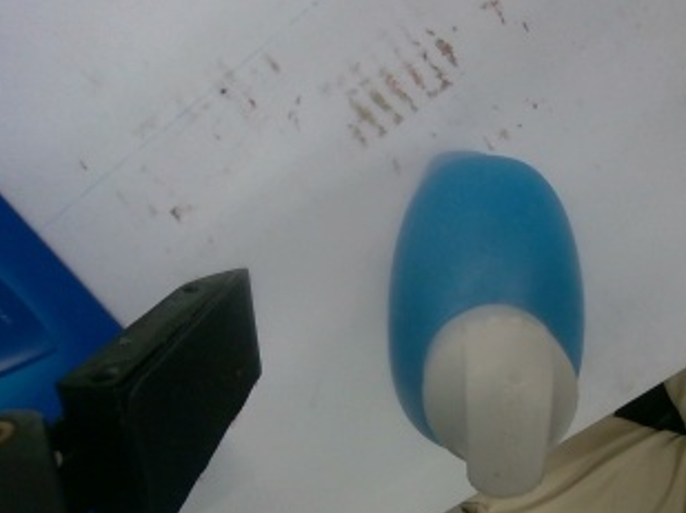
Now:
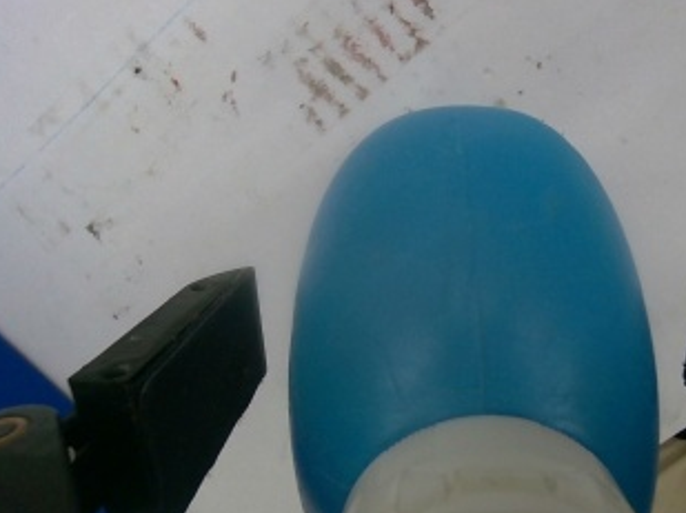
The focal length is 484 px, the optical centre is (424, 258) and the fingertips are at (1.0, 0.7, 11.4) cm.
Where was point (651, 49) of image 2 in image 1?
[621, 98]
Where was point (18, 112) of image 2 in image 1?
[126, 118]
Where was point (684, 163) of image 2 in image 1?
[644, 186]
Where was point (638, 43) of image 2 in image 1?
[611, 93]
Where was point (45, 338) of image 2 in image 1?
[128, 299]
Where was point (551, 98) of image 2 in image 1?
[543, 132]
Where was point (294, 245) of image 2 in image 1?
[335, 235]
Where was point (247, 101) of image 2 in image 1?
[307, 119]
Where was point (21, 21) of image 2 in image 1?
[136, 48]
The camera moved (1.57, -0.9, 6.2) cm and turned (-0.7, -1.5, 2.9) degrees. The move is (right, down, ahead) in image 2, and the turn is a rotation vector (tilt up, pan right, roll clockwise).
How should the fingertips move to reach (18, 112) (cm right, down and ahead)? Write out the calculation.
Match in image 1: (126, 118)
Lens distortion: small
Corrected for the turn = (126, 118) rotated by (0.7, 1.5, -2.9) degrees = (136, 129)
Disparity in x = 136 − 18 = 118 px
Pixels from centre = 136 − 424 = -288 px
Depth = (focal length × move right − pixels from centre × move ahead) / disparity = (484 × 1.57 − (-288) × 6.2) / 118 = (759.88 − (-1785.6)) / 118 = 2545.48 / 118 = 21.6 cm
Right of the camera ≈ -18.3 cm
Down from the camera ≈ -6.6 cm
Offset = (right, down, depth) − fingertips = (-18.3, -6.6, 21.6) − (1.0, 0.7, 11.4) = (-19.3, -7.3, 10.2) cm
If I closed now, would that point be between the fingertips? no
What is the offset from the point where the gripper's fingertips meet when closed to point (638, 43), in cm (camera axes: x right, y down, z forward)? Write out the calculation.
Match in image 1: (611, 93)
Lens distortion: small
Corrected for the turn = (611, 93) rotated by (0.7, 1.5, -2.9) degrees = (618, 75)
Disparity in y = 75 − 43 = 32 px
Pixels from centre = 75 − 258 = -183 px
Depth = (focal length × move down − pixels from centre × move ahead) / disparity = (484 × (-0.9) − (-183) × 6.2) / 32 = (-435.6 − (-1134.6)) / 32 = 699 / 32 = 21.8 cm
Right of the camera ≈ 9.7 cm
Down from the camera ≈ -9.8 cm
Offset = (right, down, depth) − fingertips = (9.7, -9.8, 21.8) − (1.0, 0.7, 11.4) = (8.7, -10.5, 10.4) cm
If I closed now, would that point be between the fingertips? no
